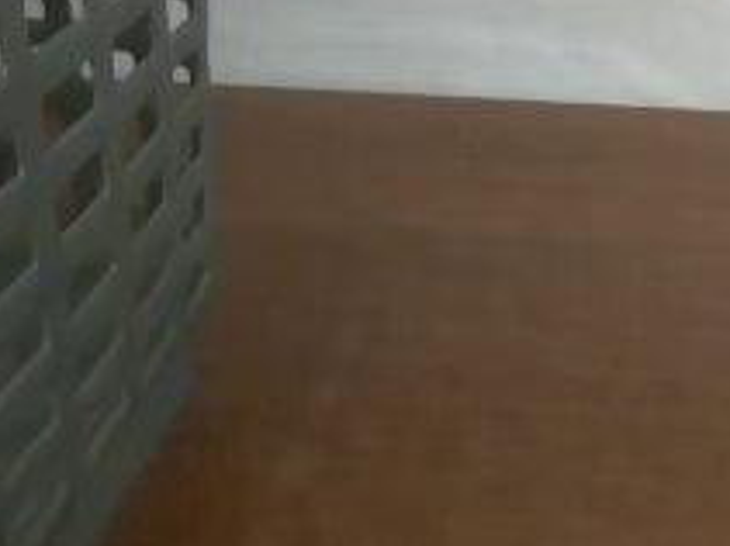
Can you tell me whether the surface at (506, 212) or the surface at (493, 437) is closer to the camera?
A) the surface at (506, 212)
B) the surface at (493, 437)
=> B
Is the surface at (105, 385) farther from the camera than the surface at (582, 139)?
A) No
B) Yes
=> A
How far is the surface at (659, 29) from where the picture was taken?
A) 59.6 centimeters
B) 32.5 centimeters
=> A
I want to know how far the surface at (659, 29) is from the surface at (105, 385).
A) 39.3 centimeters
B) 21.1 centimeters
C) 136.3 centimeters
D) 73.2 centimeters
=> A
